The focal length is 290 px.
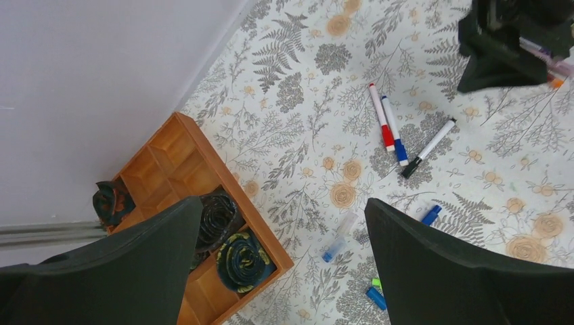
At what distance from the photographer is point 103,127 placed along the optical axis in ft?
1.691

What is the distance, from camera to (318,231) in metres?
0.457

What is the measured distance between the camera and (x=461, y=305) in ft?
0.224

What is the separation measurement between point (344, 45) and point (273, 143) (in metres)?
0.203

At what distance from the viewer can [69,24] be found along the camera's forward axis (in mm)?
382

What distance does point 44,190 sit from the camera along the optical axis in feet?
1.658

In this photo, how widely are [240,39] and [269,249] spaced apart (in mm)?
400

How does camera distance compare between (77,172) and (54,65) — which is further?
(77,172)

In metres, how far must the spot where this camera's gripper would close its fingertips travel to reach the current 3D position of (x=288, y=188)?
0.336

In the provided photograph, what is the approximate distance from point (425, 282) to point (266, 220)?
1.369 ft

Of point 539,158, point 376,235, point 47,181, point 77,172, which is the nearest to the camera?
point 376,235

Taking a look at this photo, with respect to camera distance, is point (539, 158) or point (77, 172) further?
point (77, 172)

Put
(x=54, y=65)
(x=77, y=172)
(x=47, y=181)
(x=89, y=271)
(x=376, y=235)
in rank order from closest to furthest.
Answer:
(x=89, y=271), (x=376, y=235), (x=54, y=65), (x=47, y=181), (x=77, y=172)

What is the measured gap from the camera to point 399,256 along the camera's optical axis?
0.106 m

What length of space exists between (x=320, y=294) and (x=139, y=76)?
0.472 m

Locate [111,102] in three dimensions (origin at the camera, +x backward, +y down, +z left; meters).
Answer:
(-0.495, -0.108, 0.304)

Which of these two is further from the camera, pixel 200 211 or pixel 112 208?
pixel 112 208

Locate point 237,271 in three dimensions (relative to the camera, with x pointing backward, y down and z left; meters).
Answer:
(-0.454, 0.165, 0.079)

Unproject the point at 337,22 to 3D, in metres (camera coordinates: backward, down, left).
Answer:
(-0.496, -0.246, -0.084)

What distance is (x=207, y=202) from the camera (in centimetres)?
47.4

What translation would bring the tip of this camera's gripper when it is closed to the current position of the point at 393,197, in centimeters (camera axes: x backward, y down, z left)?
(-27.4, 2.8, -15.5)

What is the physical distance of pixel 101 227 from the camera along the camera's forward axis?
649 mm

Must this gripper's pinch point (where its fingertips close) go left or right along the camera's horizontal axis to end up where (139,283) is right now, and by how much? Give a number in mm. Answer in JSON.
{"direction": "left", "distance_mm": 43}

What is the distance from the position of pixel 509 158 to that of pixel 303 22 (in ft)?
1.276

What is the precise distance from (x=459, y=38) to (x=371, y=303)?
351 mm

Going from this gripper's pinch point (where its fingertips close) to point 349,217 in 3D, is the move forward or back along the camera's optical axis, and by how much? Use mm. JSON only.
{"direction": "forward", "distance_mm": 293}

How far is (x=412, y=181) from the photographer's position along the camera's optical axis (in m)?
0.417
